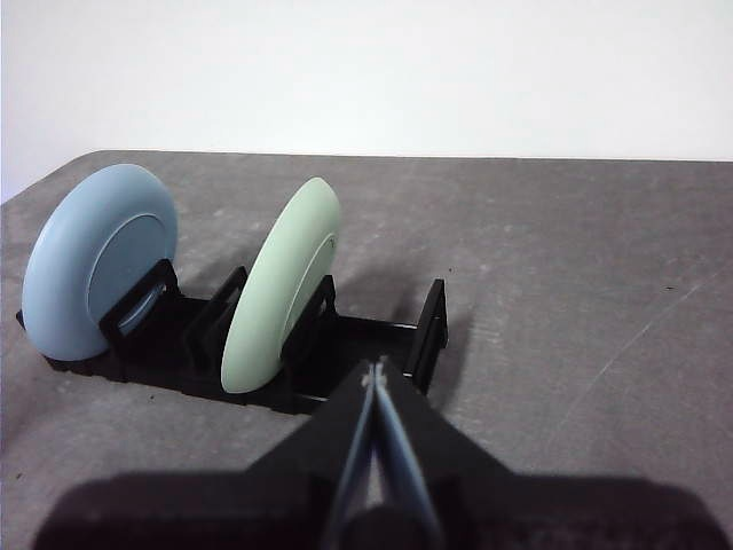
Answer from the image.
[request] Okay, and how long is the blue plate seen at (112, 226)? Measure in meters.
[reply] 0.184 m
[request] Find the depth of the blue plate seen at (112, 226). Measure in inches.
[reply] 17.7 in
